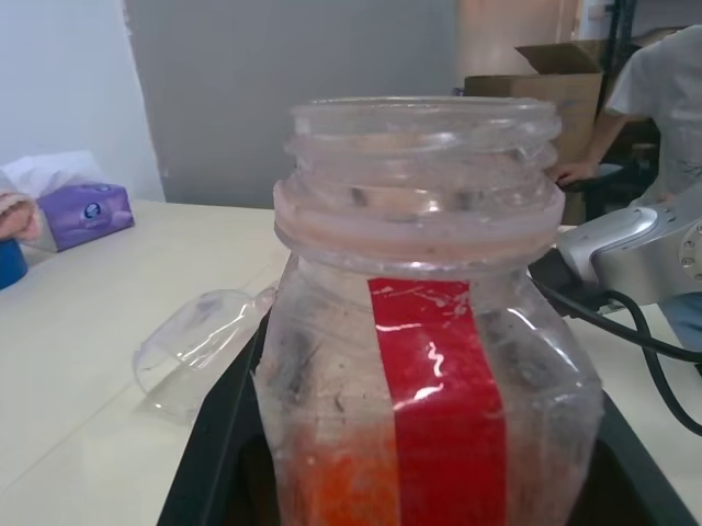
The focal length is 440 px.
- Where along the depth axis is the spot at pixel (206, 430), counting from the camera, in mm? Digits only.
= 64
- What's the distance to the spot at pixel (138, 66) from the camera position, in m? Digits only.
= 0.783
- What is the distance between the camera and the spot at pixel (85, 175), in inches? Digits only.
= 25.3
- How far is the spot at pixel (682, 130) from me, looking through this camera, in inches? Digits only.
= 39.8
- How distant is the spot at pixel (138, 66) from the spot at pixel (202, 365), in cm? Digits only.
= 68.6
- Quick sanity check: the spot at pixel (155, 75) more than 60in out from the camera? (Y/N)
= N.
